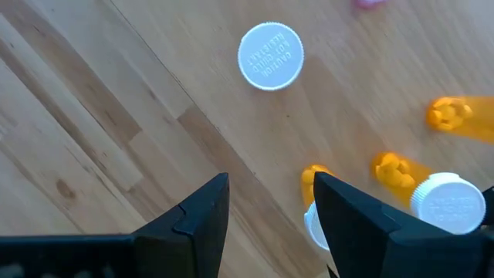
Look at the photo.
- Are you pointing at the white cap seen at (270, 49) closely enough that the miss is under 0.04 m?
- no
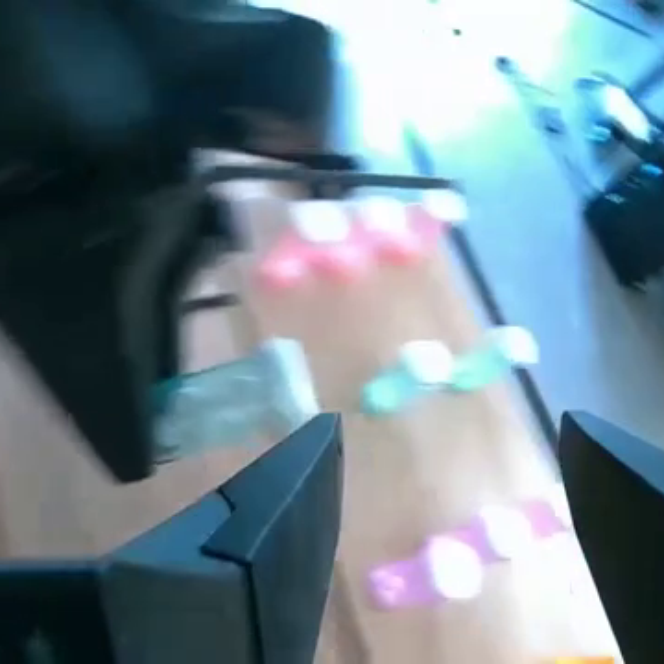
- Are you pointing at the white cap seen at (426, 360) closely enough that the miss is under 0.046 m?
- no
